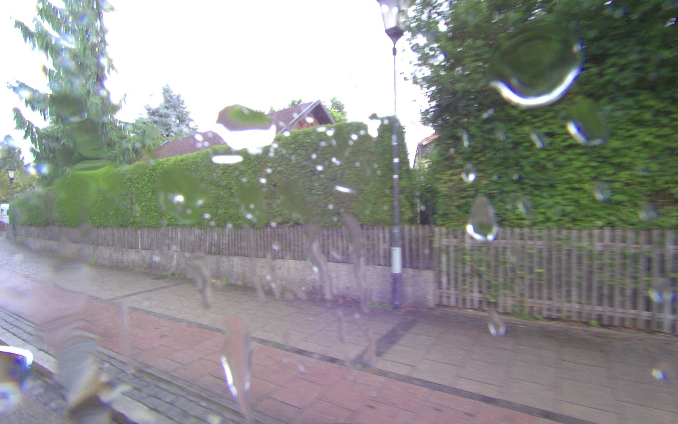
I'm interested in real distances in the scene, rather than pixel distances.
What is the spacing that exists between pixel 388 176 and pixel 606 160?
8.00 ft

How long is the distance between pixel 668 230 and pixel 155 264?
30.0ft

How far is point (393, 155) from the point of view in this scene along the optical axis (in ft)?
15.6

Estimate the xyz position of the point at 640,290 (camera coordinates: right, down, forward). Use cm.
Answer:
(302, 69, 348)

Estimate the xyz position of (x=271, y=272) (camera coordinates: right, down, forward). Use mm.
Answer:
(-1221, 935, 6194)

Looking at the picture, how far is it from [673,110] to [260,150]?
18.1ft

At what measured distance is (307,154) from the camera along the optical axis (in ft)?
18.3

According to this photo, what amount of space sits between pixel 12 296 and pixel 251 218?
4.41 metres

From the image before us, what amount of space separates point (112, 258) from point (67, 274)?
4.64 feet

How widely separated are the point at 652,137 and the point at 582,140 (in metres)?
0.59

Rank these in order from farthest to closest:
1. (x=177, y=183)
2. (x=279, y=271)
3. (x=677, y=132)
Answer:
(x=177, y=183), (x=279, y=271), (x=677, y=132)

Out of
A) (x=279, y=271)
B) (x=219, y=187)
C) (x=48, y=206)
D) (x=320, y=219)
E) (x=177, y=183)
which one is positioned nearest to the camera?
(x=320, y=219)

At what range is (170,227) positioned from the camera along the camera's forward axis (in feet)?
26.4

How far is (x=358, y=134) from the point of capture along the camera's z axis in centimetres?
503

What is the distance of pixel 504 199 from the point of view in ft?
13.3

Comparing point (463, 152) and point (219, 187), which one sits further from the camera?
point (219, 187)

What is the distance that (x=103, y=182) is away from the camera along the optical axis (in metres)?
10.00

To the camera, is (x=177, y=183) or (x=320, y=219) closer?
(x=320, y=219)

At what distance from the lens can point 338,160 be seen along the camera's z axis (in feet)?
17.0

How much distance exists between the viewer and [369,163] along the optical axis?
4.92m

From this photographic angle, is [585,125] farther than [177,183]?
No

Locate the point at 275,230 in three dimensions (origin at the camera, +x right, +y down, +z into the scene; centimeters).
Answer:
(-114, 21, 617)

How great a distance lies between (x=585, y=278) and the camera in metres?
3.68
